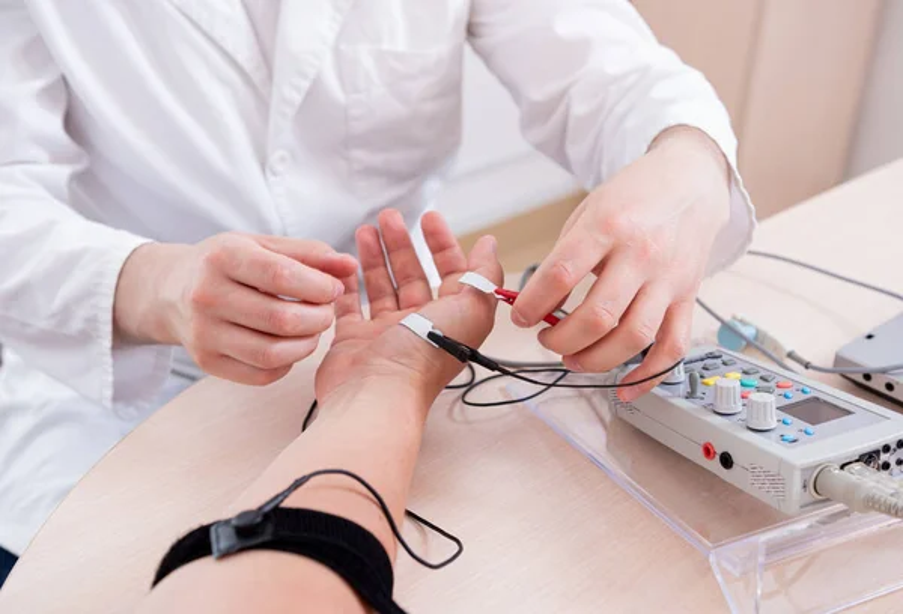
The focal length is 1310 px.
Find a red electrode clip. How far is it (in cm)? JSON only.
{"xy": [506, 295], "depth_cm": 80.6}
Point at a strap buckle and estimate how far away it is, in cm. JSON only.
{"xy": [241, 533], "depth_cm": 63.6}
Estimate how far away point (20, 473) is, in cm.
91.3
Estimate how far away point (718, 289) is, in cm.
96.4
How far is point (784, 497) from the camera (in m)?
0.689
